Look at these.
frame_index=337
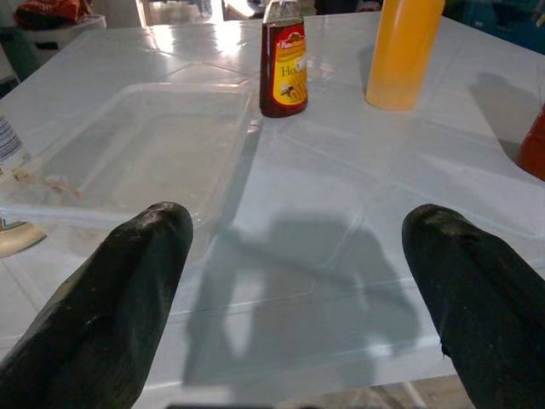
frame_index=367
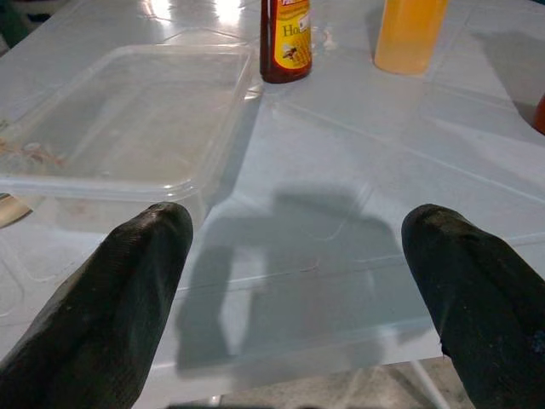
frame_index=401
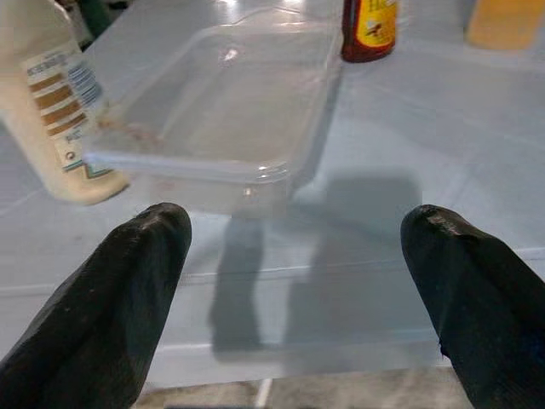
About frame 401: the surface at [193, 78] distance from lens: 11.3 inches
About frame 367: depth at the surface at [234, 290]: 6.6 inches
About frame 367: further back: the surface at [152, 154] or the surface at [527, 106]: The surface at [527, 106]
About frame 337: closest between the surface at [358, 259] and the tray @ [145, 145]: The surface at [358, 259]
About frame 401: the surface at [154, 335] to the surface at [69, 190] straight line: 6.3 inches
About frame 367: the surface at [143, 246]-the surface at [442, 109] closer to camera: The surface at [143, 246]
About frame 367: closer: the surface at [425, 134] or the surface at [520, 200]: The surface at [520, 200]
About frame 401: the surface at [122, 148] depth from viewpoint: 7.0 inches
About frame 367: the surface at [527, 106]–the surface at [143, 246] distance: 13.3 inches
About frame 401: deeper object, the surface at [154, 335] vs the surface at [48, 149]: The surface at [48, 149]
